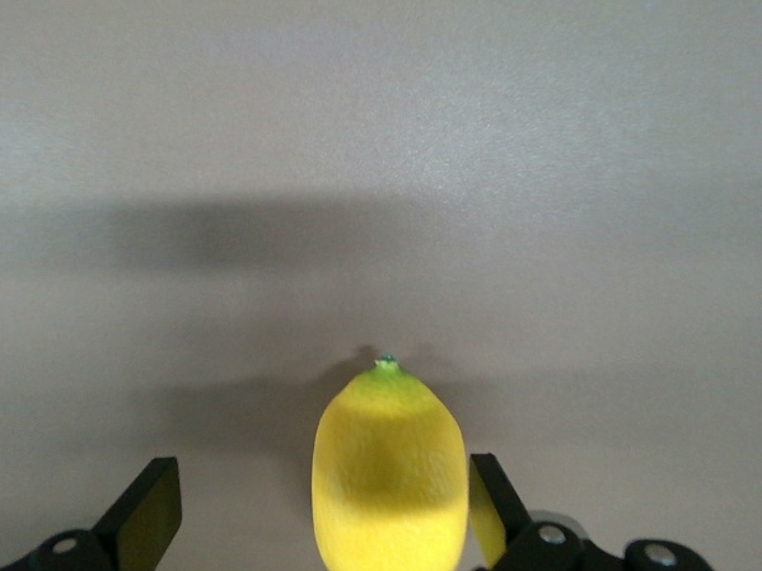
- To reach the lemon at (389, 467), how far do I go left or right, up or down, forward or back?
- 0.8in right; 0.0in down; 0.2in back
